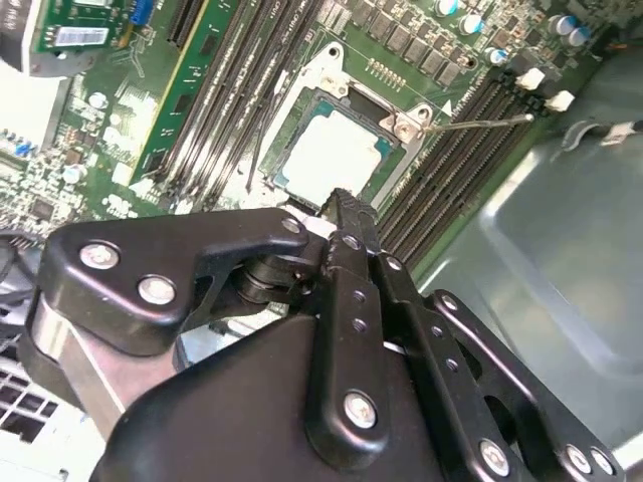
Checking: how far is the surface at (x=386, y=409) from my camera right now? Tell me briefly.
The distance between the lens and the surface at (x=386, y=409) is 64 mm.
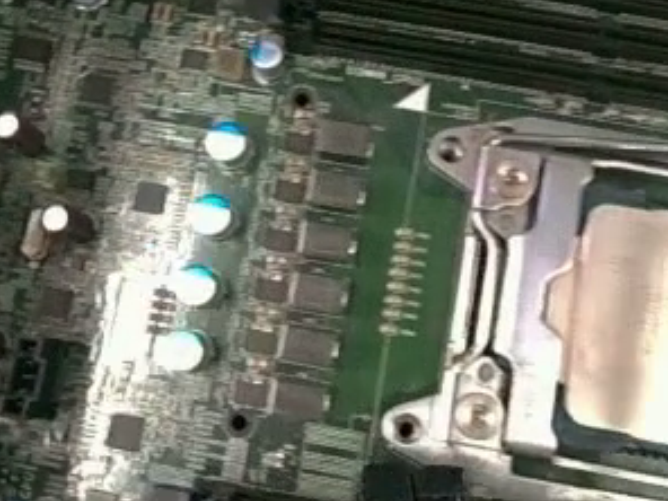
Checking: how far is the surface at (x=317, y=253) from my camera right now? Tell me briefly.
The distance between the lens and the surface at (x=317, y=253) is 176 mm.
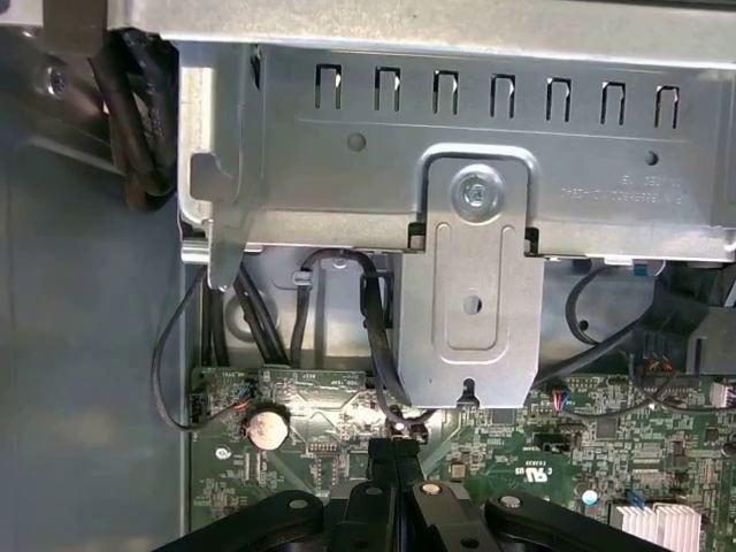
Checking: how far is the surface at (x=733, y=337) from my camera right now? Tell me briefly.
The distance between the lens and the surface at (x=733, y=337) is 166 mm.
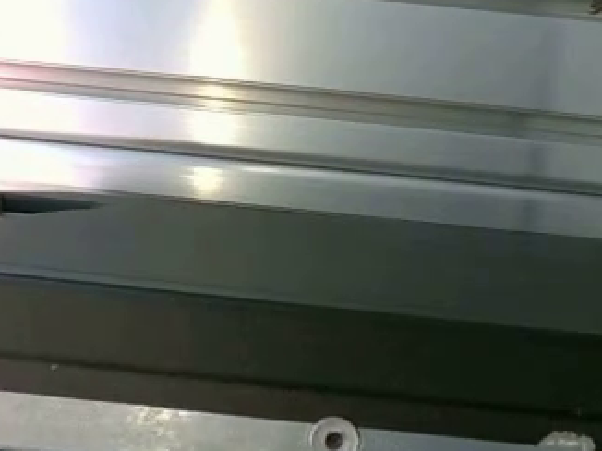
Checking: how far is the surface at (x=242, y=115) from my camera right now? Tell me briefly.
The distance between the lens and the surface at (x=242, y=115) is 247 mm.
